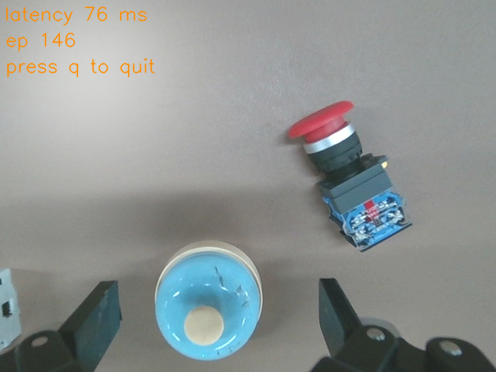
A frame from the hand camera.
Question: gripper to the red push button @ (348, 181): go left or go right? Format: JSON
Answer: {"estimate": "right"}

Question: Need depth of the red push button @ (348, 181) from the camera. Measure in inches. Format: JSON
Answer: {"estimate_in": 7.1}

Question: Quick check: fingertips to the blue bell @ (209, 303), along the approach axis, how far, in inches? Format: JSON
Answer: {"estimate_in": 0.3}

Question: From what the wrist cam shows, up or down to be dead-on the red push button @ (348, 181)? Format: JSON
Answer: {"estimate": "up"}

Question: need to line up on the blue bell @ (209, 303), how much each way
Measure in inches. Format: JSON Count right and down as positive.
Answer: {"right_in": -0.2, "down_in": 0.5}

